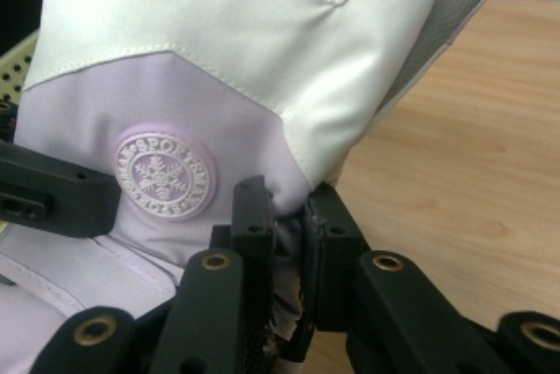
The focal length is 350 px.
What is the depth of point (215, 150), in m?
0.096
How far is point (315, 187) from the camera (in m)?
0.100
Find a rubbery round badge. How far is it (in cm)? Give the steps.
Position in the image: (164, 161)
Edges: (116, 173), (215, 173)
Apparent size = 215 − 116 = 99 px
Physical size ≈ 2.7 cm
Distance from the camera = focal length × physical size / apparent size = 350 × 2.7 / 99 = 9.5 cm
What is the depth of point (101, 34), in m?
0.086
